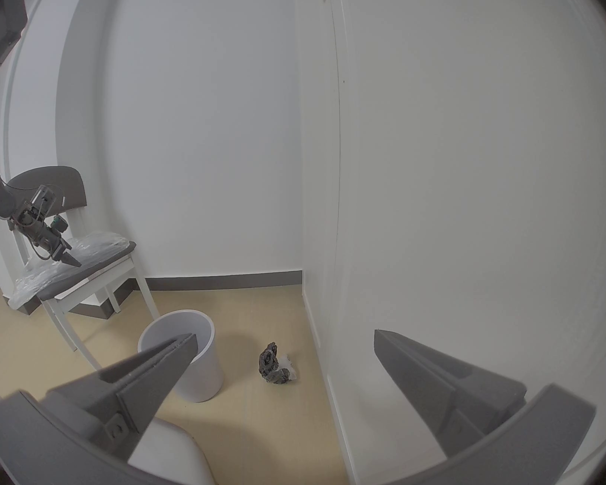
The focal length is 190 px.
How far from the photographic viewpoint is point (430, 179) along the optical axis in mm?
135

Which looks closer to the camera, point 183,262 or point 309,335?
point 309,335

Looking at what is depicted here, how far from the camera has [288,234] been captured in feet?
3.23

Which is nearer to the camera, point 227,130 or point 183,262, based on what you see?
point 227,130

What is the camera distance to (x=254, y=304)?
940 millimetres

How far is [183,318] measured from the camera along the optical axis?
52.4 cm

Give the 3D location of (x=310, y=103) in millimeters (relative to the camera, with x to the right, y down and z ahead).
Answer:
(28, -378, 454)

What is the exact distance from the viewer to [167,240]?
2.870 feet

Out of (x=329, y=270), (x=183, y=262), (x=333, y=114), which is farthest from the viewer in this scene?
(x=183, y=262)

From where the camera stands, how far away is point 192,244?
91.0cm

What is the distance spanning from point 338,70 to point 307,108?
0.906 ft

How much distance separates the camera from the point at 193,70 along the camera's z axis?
1.965 feet

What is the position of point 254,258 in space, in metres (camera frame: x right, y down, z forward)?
(-0.256, 0.085, 1.002)

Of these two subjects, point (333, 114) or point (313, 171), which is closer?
point (333, 114)

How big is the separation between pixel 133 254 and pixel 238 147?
2.072 ft

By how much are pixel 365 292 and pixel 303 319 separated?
664 millimetres

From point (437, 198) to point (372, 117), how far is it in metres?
0.13

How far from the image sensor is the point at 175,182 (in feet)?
2.56

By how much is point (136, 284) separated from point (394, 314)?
1380mm

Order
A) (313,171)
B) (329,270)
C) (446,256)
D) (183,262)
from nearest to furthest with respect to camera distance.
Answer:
1. (446,256)
2. (329,270)
3. (313,171)
4. (183,262)

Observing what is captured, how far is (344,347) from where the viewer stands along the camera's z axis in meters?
0.34

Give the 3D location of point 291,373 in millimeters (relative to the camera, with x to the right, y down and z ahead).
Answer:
(-30, 431, 557)

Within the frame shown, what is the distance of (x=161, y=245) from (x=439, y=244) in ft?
3.77
